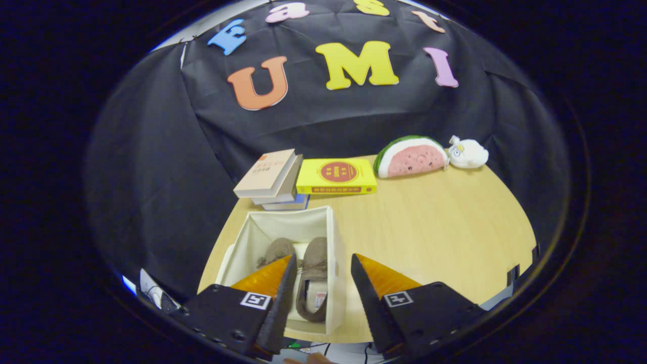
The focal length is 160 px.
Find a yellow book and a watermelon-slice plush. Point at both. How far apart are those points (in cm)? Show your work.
Yellow book: at (336, 176), depth ≈ 54.7 cm
Watermelon-slice plush: at (410, 156), depth ≈ 50.7 cm
Offset in the image plane ≈ 27.0 cm
Depth offset = 54.7 − 50.7 = 4.0 cm
Total distance = √(offset in the image plane² + depth offset²) = √(27.0² + 4.0²) = 27.3 cm
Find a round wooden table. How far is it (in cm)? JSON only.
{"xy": [445, 242], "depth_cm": 31.4}
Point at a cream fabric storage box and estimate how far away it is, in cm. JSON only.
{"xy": [330, 237], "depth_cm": 24.1}
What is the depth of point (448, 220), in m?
0.369
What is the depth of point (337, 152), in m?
0.839
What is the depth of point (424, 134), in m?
0.738
